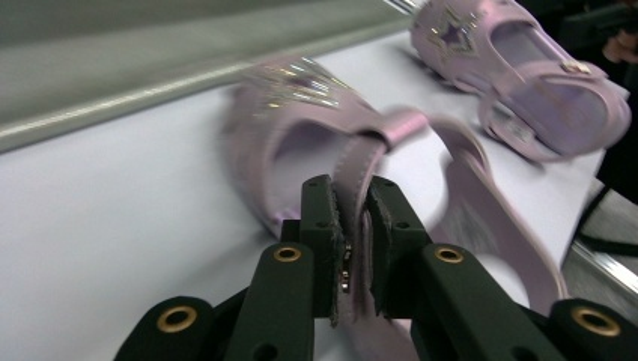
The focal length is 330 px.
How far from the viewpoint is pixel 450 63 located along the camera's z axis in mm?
256

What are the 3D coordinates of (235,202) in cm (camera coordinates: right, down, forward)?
(-3.9, 1.0, 15.5)

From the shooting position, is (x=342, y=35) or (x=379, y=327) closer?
(x=379, y=327)

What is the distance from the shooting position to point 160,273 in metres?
0.13

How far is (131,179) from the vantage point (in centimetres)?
14.7

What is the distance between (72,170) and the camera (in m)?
0.14

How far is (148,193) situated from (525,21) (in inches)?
10.66

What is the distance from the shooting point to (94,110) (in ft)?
0.52

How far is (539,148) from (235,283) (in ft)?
0.79

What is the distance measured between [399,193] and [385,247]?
21 mm

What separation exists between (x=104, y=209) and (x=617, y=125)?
291 mm

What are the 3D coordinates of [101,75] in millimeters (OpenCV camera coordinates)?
(-121, -58, 180)

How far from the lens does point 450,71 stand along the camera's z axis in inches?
10.22

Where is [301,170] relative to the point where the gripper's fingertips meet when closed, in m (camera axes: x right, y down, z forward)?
(-0.018, -0.012, 0.046)

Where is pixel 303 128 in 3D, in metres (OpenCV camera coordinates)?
(-0.007, -0.024, 0.151)

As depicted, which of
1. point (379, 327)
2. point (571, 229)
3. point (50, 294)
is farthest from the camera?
point (571, 229)

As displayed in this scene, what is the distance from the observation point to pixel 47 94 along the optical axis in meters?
0.16

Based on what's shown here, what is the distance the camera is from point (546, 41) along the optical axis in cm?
23.6

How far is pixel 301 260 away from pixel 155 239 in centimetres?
9.1

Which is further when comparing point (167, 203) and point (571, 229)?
point (571, 229)

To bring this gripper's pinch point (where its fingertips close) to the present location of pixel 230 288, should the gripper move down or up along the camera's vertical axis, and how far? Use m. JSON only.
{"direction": "down", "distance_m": 0.035}

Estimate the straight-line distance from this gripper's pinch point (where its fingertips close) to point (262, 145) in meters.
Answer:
0.05

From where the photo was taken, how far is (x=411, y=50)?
0.31 metres

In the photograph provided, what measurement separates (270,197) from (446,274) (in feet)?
0.27

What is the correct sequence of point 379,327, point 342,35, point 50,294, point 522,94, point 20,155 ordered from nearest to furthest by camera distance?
point 379,327 < point 50,294 < point 20,155 < point 522,94 < point 342,35

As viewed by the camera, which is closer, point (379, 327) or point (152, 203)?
point (379, 327)

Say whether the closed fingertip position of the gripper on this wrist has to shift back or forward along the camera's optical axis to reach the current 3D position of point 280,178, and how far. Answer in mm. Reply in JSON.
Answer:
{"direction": "forward", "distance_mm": 41}
